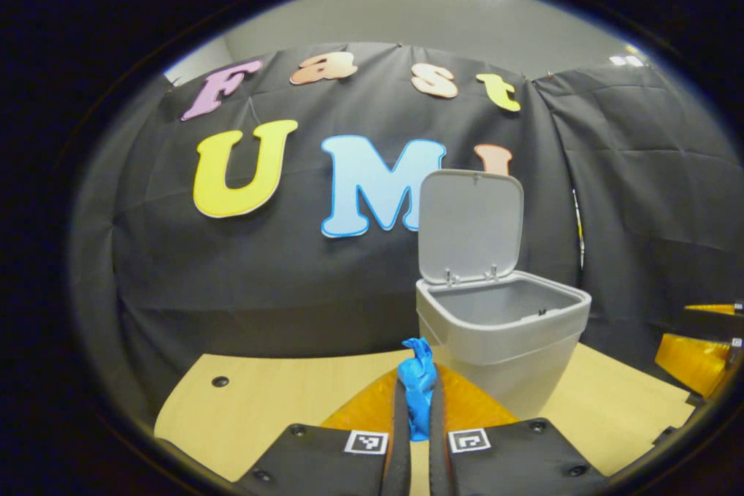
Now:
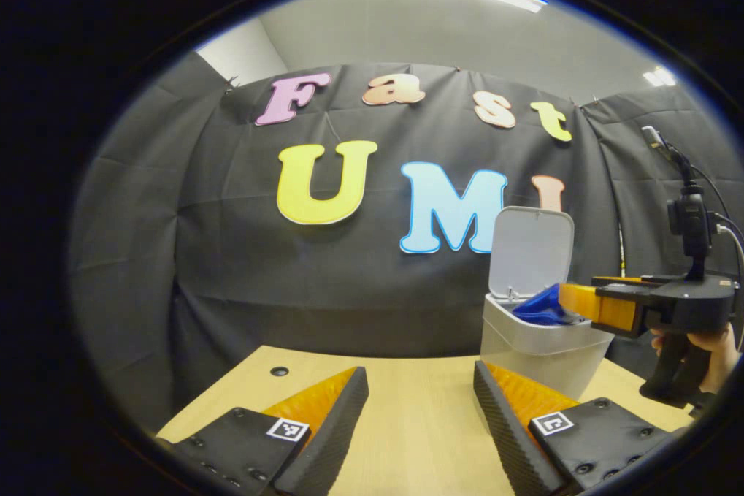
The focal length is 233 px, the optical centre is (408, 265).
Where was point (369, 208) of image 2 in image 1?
[288, 192]
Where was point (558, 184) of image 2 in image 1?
[505, 153]
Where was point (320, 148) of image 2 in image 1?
[239, 134]
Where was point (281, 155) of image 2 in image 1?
[199, 147]
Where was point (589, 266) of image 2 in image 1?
[542, 238]
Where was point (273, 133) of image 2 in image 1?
[196, 125]
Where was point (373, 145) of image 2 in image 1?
[293, 124]
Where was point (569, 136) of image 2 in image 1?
[517, 107]
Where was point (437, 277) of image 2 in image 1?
[370, 262]
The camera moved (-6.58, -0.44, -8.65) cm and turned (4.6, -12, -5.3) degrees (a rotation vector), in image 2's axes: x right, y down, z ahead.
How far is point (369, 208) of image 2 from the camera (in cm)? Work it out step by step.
In image 1: (288, 192)
Lens distortion: too large to triangulate
Depth ≈ 74.0 cm
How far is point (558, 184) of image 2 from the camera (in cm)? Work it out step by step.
In image 1: (505, 153)
Lens distortion: too large to triangulate
Depth ≈ 81.7 cm
